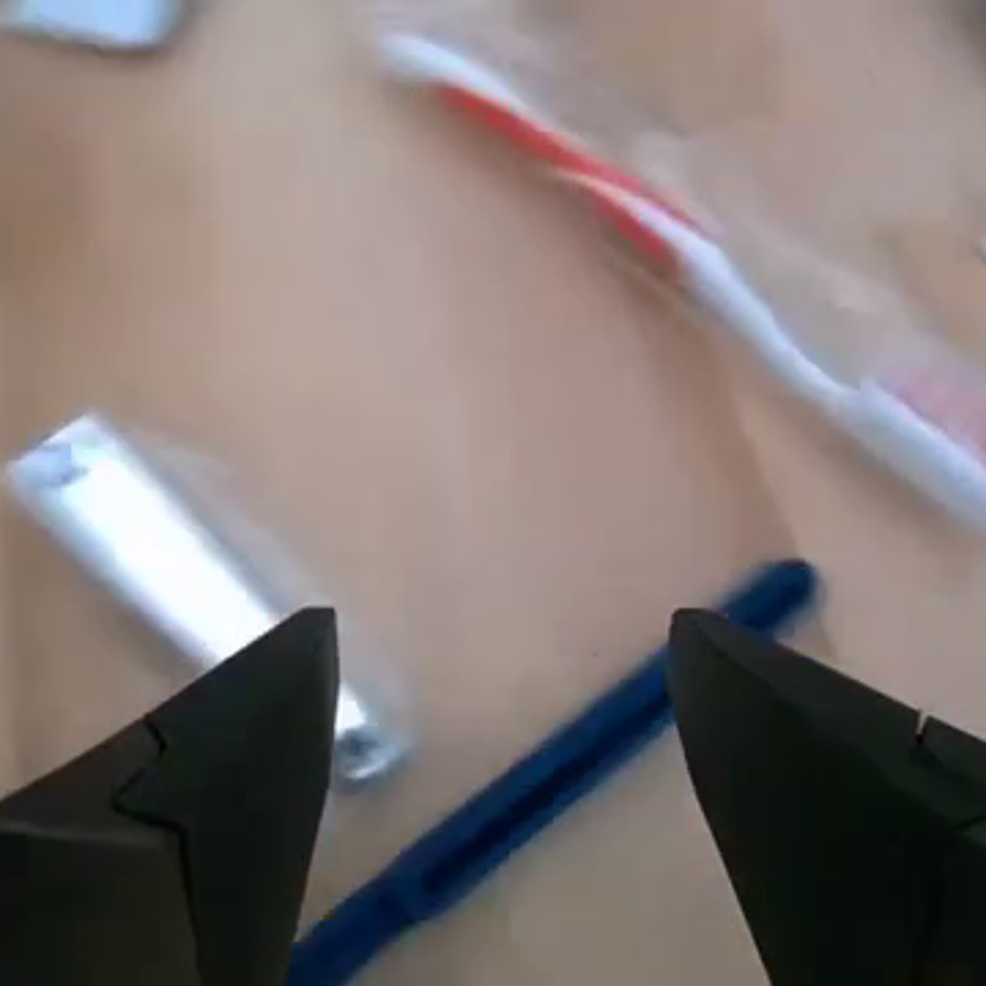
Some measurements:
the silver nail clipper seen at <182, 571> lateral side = Left.
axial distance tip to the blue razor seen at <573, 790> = 1.9 cm.
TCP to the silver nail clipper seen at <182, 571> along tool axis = 3.6 cm.
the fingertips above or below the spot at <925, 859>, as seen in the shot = Above.
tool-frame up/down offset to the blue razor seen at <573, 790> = 3.5 cm down.
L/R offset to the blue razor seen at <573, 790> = 1.3 cm right.
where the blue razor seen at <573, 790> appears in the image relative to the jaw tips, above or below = Below.
